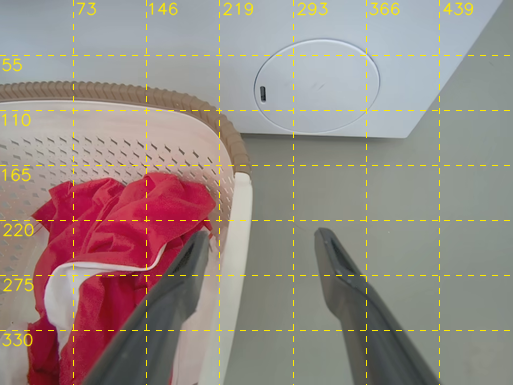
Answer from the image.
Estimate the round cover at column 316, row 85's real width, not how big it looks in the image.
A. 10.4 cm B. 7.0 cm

A

